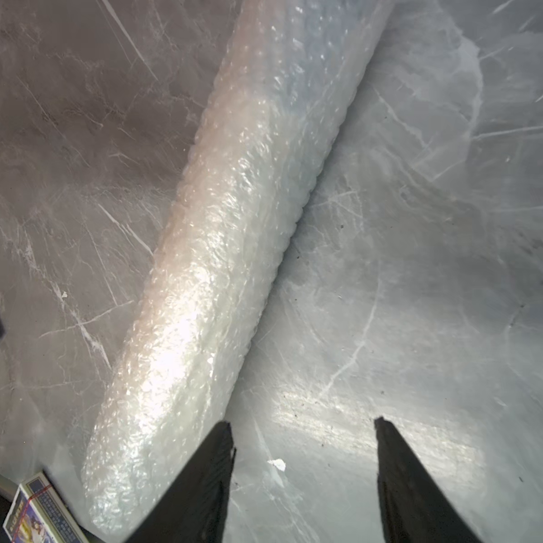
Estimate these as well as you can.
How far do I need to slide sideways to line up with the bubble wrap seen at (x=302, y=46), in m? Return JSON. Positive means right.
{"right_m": -0.002}

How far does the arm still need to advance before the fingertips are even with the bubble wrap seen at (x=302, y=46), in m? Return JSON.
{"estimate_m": 0.113}

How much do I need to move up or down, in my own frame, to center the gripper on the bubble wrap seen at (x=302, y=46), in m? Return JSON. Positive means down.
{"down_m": -0.111}

